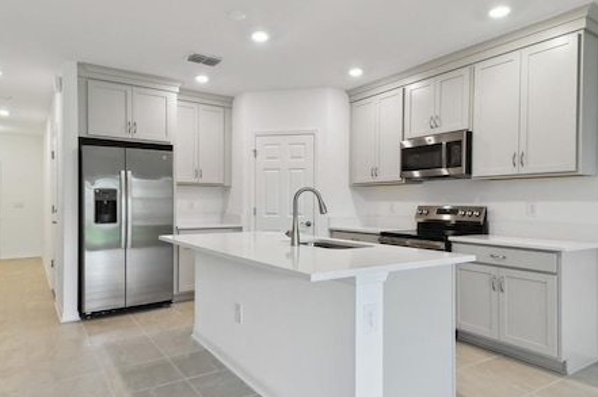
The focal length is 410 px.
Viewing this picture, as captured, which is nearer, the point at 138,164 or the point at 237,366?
the point at 237,366

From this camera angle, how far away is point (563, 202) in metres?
3.28

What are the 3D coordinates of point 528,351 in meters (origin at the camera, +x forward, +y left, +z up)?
(2.93, -1.61, -1.08)

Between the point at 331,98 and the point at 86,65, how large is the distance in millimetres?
2644

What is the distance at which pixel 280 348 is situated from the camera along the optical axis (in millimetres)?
2277

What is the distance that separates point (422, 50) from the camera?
3.71 m

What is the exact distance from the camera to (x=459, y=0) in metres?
2.79

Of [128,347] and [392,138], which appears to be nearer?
[128,347]

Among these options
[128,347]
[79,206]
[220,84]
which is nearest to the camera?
[128,347]

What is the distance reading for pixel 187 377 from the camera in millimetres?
2657

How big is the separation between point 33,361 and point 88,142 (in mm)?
2080

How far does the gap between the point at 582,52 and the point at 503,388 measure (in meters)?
2.34

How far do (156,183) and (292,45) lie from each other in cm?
203

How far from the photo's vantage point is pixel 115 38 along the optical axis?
3.39 m

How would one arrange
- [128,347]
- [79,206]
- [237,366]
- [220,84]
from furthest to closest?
[220,84] → [79,206] → [128,347] → [237,366]

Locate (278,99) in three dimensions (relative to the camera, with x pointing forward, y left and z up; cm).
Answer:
(500, 26, 121)

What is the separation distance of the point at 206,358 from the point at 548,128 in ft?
9.99

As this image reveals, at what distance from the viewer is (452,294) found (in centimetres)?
215

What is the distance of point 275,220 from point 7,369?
9.56 feet

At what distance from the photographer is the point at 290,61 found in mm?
4004

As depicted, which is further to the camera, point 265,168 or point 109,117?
point 265,168

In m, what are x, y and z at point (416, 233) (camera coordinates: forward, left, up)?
(3.83, -1.09, -0.33)

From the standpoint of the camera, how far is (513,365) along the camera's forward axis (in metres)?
2.92
